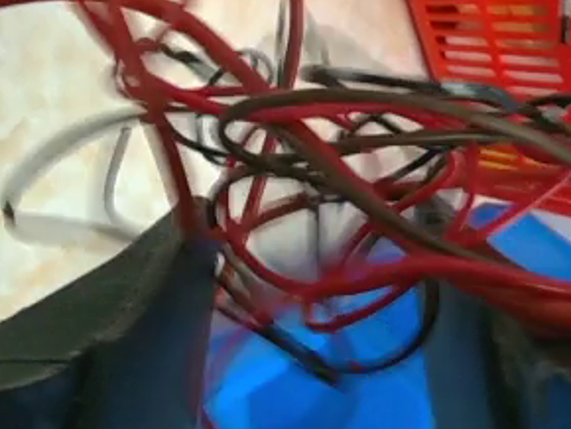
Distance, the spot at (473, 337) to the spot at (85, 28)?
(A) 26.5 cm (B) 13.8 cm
(A)
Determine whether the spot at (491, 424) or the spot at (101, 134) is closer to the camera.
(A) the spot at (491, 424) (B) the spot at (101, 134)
(A)
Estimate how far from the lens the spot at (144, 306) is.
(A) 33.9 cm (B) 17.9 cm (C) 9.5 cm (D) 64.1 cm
(C)
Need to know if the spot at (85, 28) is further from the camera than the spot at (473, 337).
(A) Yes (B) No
(A)
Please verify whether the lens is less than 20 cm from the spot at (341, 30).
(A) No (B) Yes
(A)
